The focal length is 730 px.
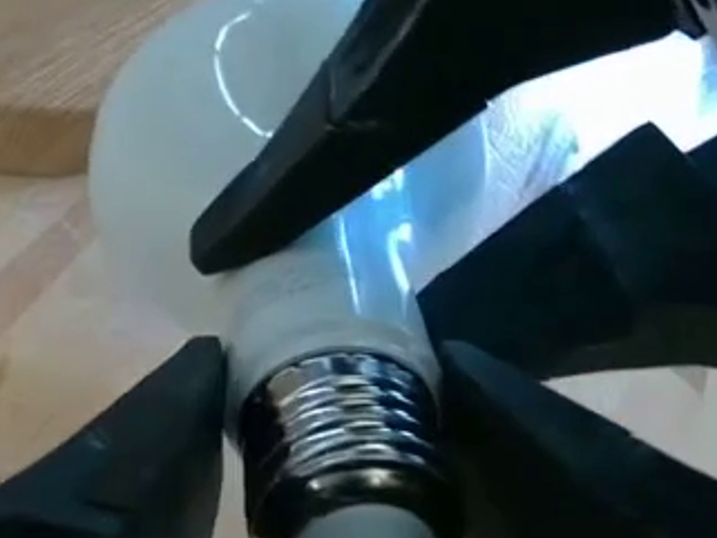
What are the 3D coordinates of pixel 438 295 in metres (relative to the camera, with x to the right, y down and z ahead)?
(0.014, 0.005, 0.134)

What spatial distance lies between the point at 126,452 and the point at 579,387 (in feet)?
0.81

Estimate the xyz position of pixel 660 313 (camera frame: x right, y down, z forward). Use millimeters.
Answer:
(43, 6, 115)

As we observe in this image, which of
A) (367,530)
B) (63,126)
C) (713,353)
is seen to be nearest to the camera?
(367,530)

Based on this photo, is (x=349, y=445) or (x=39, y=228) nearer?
(x=349, y=445)

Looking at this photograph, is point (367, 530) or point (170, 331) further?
point (170, 331)

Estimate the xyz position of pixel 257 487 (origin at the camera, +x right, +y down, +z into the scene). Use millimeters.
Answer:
(-12, 26, 85)

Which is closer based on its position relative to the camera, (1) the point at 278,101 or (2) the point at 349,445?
(2) the point at 349,445

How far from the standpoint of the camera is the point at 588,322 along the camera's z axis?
119mm

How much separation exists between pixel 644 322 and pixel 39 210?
16.2 cm

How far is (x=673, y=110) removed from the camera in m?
0.42

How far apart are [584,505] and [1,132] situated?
176 millimetres

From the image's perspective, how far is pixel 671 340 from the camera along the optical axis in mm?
116

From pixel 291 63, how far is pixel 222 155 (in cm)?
2.3

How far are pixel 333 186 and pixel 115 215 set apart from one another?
0.05 metres

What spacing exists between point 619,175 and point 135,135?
0.09m

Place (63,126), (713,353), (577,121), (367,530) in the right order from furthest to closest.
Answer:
(577,121) → (63,126) → (713,353) → (367,530)

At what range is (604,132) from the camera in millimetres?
375

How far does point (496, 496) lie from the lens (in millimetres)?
81

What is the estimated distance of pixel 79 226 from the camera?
206 millimetres

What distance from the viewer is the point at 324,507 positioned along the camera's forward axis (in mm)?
81

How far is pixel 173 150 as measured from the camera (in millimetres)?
124

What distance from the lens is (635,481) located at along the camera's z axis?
6.9cm
